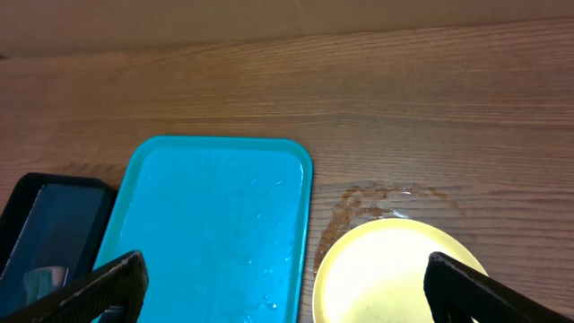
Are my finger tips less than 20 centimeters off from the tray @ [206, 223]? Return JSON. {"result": false}
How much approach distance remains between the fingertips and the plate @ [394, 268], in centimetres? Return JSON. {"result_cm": 17.9}
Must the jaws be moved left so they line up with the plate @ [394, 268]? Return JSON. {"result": false}
